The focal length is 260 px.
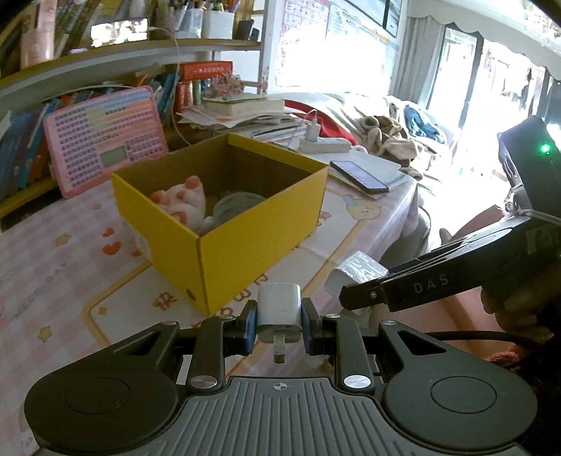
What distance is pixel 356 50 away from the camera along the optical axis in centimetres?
171.7

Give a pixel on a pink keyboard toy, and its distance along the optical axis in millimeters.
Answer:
[105, 140], 502 millimeters

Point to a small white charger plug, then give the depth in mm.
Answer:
[279, 312], 126 mm

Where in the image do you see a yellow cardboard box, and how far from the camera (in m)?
(245, 259), 0.294 m

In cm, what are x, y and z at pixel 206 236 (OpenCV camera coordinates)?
(-6.5, -0.4, 21.9)

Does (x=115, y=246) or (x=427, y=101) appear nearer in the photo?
(x=115, y=246)

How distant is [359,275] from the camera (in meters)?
0.203

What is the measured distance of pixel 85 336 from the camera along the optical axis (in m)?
0.233

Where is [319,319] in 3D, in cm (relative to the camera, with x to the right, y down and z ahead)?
(1.6, 3.3, 10.6)

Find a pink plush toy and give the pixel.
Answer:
(182, 203)

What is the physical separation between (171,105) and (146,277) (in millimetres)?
605

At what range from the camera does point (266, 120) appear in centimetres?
68.7

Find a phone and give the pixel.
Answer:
[359,172]

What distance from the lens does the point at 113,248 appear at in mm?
354

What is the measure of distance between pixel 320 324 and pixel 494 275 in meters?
0.093

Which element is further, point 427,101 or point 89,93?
point 427,101

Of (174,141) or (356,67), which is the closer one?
(174,141)

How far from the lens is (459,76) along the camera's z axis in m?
2.474

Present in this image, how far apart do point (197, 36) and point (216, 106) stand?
229 millimetres

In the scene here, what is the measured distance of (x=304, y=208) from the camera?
0.362 meters

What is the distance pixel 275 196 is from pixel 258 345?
6.38 inches

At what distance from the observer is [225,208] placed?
0.341 m
